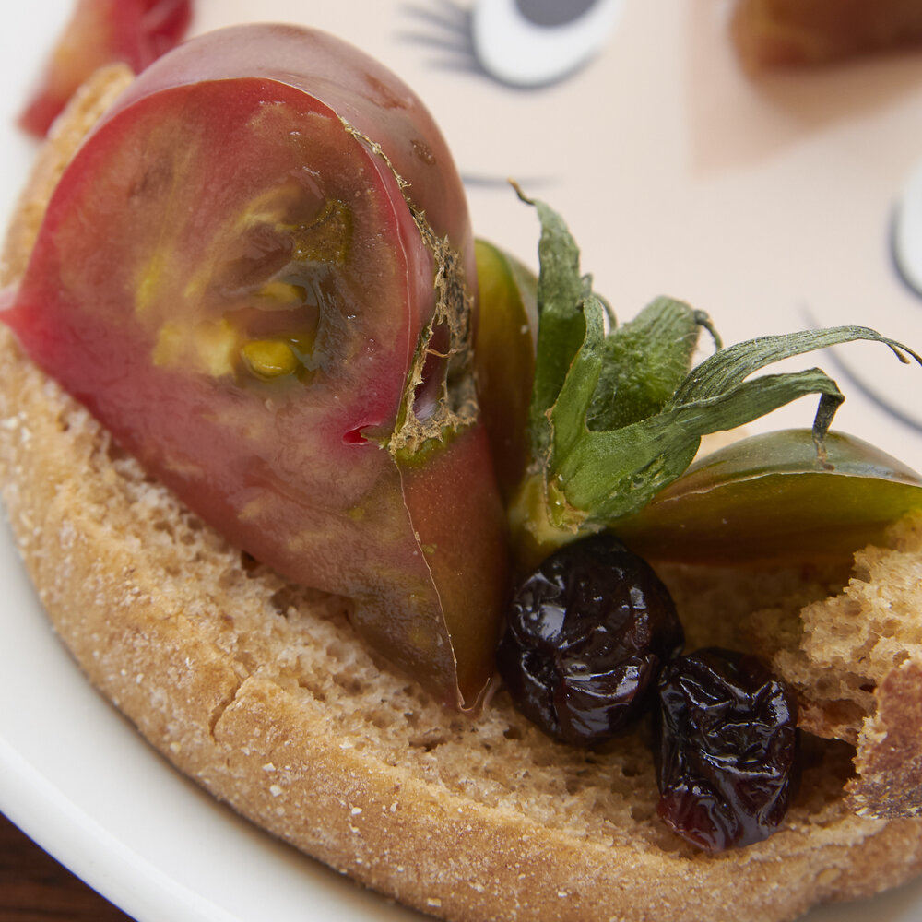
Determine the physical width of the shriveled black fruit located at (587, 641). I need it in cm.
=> roughly 1.3 centimeters
